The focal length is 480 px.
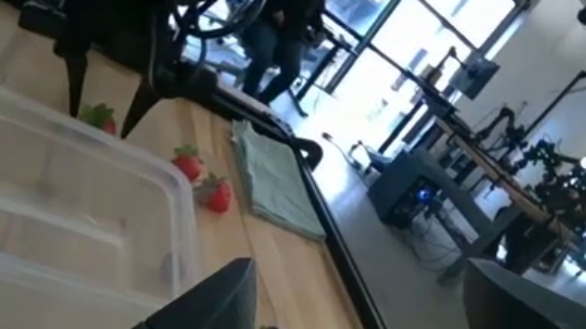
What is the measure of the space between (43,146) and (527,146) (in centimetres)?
398.4

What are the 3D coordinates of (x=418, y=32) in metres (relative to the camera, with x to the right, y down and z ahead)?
(1.106, -1.161, 4.296)

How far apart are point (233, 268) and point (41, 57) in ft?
1.946

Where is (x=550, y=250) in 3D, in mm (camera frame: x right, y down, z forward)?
(1815, 606, 3261)

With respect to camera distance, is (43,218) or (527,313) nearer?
(527,313)

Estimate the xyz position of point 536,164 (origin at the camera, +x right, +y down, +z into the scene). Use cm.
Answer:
(181.9, -0.1, 352.1)

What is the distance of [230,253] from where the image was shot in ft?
1.675

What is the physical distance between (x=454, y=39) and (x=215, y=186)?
420.1 centimetres

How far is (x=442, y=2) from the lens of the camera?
431.8cm

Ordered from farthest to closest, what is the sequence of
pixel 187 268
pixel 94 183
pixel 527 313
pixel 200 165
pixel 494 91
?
pixel 494 91 → pixel 200 165 → pixel 94 183 → pixel 187 268 → pixel 527 313

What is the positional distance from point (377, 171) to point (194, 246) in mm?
3698

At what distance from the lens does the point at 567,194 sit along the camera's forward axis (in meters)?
3.234

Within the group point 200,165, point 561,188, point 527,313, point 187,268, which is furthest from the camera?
point 561,188

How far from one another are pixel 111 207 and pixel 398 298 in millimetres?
2538

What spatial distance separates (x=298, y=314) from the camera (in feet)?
1.640

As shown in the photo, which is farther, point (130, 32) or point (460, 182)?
point (460, 182)

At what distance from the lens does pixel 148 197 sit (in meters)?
0.419

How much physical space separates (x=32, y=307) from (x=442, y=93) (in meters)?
3.891

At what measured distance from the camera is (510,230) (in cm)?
328.6

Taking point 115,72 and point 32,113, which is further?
point 115,72

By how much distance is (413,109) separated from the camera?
13.095 ft

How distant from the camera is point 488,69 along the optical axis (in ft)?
12.380

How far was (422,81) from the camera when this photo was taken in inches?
159.31
